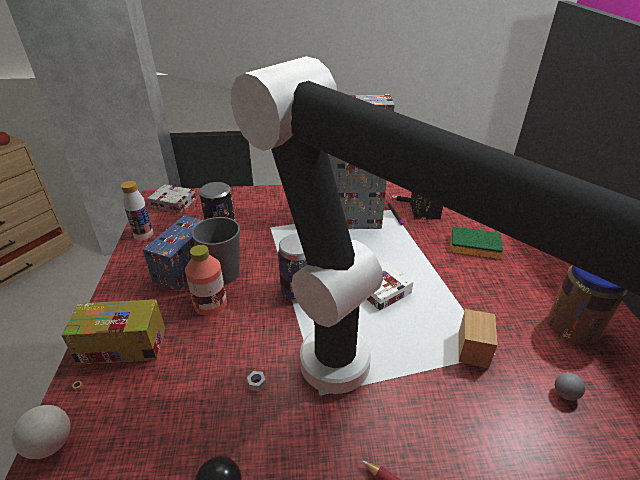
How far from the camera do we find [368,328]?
0.774 metres

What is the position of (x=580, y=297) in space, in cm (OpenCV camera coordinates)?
(41.5, 9.2, 69.6)

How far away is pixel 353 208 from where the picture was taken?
38.65 inches

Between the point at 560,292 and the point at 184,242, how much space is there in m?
0.680

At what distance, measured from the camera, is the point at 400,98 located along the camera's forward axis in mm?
3572

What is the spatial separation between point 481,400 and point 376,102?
56.1cm

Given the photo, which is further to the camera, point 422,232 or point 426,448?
point 422,232

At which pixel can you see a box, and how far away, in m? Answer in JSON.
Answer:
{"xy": [171, 253], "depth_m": 0.811}

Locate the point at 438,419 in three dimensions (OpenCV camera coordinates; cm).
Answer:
(17.3, 26.2, 63.6)

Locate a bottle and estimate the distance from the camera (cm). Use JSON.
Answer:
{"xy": [136, 211], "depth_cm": 94.1}

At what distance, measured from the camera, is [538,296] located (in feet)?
2.754

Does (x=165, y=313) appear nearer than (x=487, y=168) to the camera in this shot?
No

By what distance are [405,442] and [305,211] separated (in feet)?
1.160

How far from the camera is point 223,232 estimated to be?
87.4 cm

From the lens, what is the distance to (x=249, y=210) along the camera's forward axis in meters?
1.082

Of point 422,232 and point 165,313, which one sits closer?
point 165,313

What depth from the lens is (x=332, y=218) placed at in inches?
21.25

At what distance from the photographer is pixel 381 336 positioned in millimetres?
759

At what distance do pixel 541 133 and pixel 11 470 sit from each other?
120.8 cm
